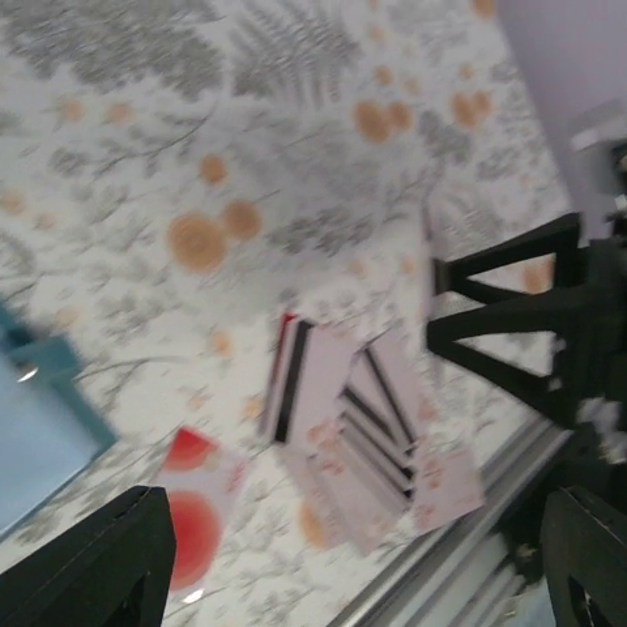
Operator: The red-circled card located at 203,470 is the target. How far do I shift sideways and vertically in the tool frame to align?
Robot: Left 9.3 centimeters; down 15.8 centimeters.
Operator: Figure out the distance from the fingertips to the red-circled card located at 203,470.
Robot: About 26.7 centimeters.
